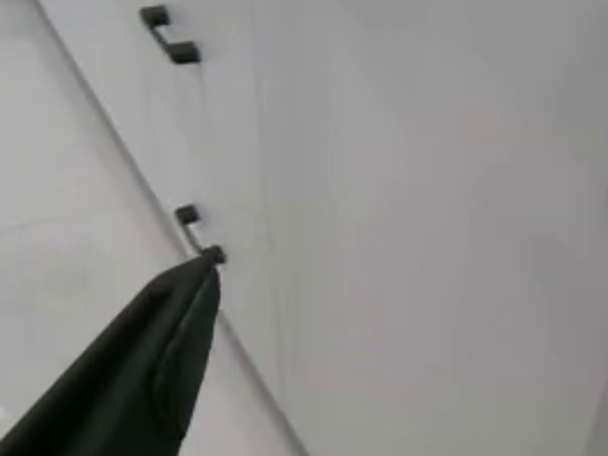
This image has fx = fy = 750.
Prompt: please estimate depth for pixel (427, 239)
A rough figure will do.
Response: ~0.35 m

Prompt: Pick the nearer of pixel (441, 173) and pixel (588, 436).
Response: pixel (588, 436)

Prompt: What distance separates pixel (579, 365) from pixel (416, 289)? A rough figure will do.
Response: ~0.13 m

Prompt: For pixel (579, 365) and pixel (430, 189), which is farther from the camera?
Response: pixel (430, 189)

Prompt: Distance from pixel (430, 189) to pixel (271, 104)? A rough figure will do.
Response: ~0.21 m

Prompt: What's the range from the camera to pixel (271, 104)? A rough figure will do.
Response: ~0.52 m

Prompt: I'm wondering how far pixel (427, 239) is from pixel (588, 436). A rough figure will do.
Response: ~0.12 m

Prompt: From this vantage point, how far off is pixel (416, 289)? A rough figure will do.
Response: ~0.37 m

